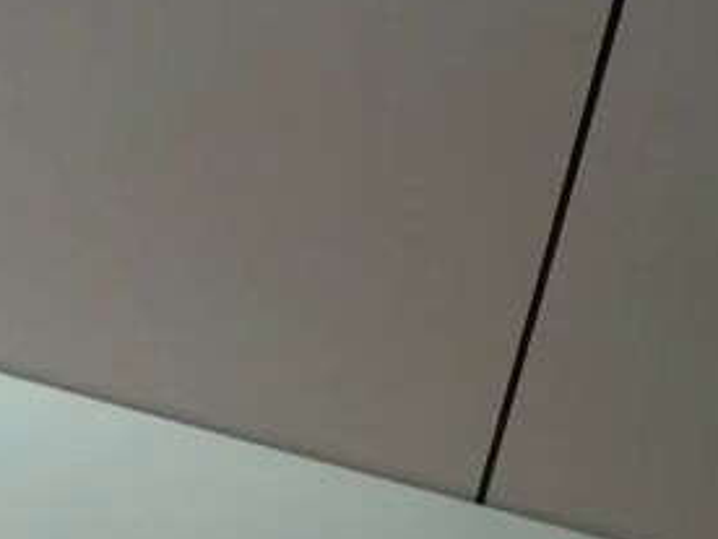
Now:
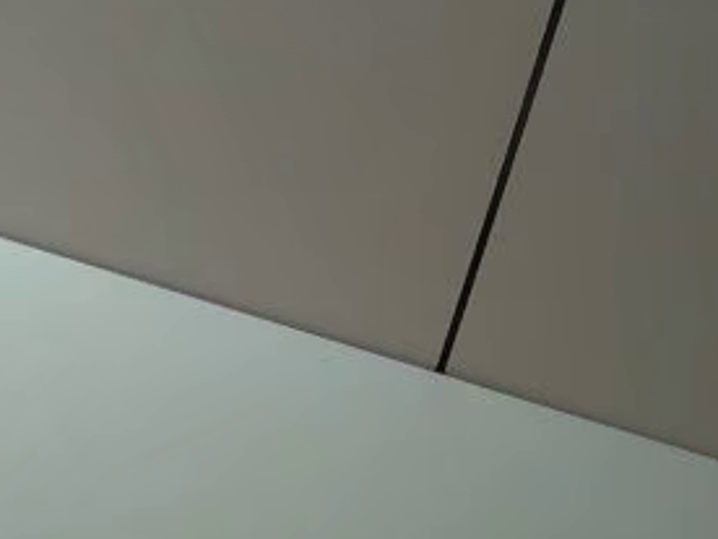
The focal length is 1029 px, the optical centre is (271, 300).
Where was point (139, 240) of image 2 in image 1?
[165, 379]
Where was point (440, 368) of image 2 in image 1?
[480, 499]
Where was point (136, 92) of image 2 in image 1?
[157, 234]
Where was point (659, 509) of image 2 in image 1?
out of view
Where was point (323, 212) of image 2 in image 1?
[351, 346]
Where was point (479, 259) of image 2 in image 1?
[513, 388]
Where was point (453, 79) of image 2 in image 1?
[477, 212]
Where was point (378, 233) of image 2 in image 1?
[408, 365]
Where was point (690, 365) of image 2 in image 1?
out of view
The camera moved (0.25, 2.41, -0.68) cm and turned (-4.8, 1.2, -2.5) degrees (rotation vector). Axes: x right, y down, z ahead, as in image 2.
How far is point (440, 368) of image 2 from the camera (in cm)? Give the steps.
Match in image 1: (480, 499)
Lens distortion: small
Corrected for the turn = (480, 499) rotated by (4.8, -1.2, 2.5) degrees = (448, 418)
Parallax in y = 418 - 368 = 50 px
Pixels from centre = 418 - 300 = 118 px
Depth = (focal length × move down - pixels from centre × move ahead) / parallax = (1029 × 2.41 - 118 × (-0.68)) / 50 = (2479.89 - (-80.24)) / 50 = 2560.13 / 50 = 51.2 cm
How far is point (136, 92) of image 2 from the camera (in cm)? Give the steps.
Match in image 1: (157, 234)
Lens distortion: small
Corrected for the turn = (157, 234) rotated by (4.8, -1.2, 2.5) degrees = (139, 141)
Parallax in y = 141 - 92 = 49 px
Pixels from centre = 141 - 300 = -159 px
Depth = (focal length × move down - pixels from centre × move ahead) / parallax = (1029 × 2.41 - (-159) × (-0.68)) / 49 = (2479.89 - 108.12) / 49 = 2371.77 / 49 = 48.4 cm
